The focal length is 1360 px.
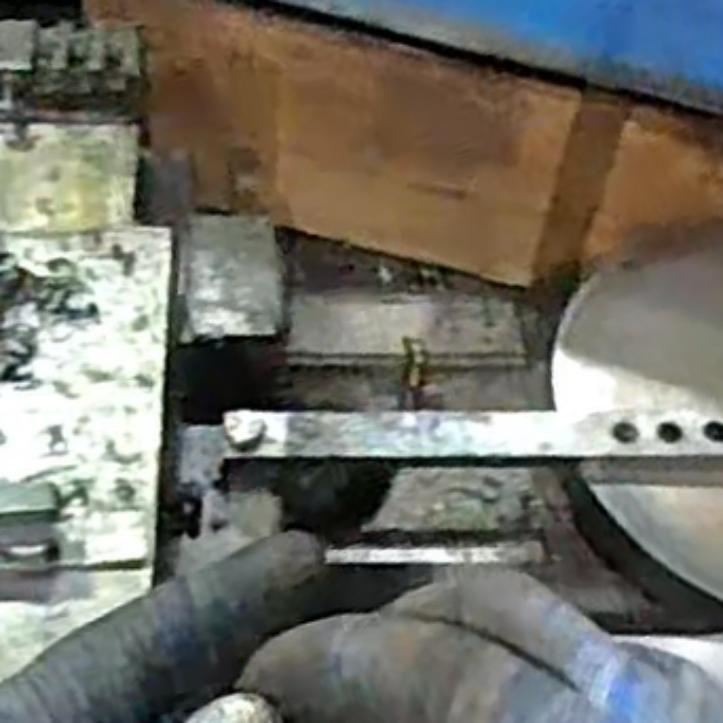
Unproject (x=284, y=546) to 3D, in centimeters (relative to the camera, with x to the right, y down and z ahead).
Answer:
(-1.6, 3.8, 28.9)

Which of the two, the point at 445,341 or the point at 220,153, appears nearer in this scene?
the point at 445,341

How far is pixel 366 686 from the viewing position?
0.24m

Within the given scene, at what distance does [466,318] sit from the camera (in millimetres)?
590

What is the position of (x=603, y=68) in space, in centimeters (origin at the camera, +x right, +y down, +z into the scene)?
(11.0, -13.2, 60.6)

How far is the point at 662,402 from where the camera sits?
0.53 meters

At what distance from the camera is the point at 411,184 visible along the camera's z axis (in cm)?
71.1

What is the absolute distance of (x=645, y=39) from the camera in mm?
585

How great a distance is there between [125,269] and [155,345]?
0.114 feet

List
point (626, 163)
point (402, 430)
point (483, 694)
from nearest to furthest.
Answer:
point (483, 694) < point (402, 430) < point (626, 163)

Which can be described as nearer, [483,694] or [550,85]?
[483,694]

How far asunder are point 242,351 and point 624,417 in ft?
0.55

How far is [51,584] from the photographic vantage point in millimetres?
433

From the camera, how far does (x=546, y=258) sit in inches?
28.37

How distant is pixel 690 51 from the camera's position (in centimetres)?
58.3

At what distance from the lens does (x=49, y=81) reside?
592 millimetres

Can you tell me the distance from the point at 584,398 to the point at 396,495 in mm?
89

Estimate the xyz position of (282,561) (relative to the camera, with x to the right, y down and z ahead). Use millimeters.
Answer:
(-16, 41, 287)

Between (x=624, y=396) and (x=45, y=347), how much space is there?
223 millimetres

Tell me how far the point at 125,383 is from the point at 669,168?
11.87 inches

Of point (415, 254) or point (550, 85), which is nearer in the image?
point (550, 85)

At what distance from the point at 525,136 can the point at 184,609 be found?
0.43m

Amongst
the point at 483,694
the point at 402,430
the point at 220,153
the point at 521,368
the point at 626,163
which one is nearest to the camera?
the point at 483,694
